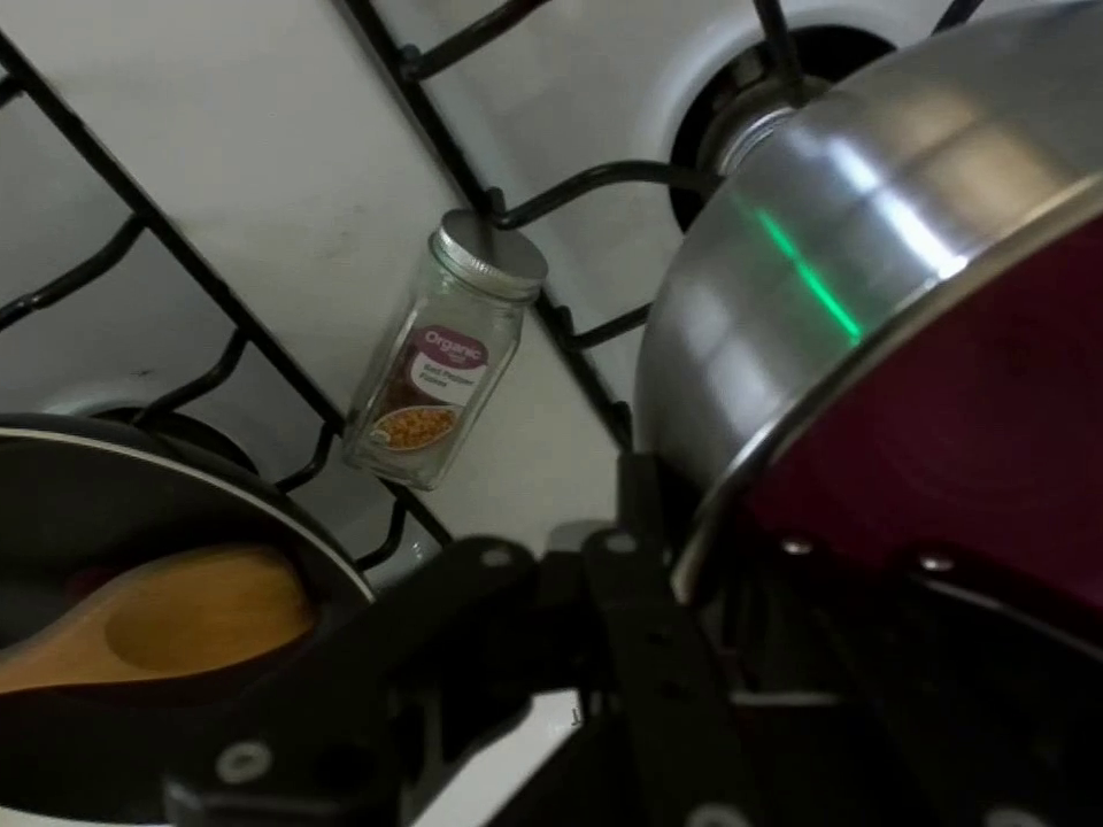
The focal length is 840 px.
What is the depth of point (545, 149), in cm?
32.5
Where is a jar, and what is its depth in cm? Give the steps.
Position in the image: (448, 346)
Edge pixels: (385, 477), (502, 231)
Size in pixels = √((502 - 385)² + (477 - 231)²) = 272 px
True size ≈ 10.6 cm
Distance from the camera = focal length · true size / size in pixels = 840 · 10.6 / 272 = 32.7 cm
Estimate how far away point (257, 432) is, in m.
0.404
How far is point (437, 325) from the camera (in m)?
0.295
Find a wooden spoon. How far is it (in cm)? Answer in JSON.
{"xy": [208, 607], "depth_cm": 37.9}
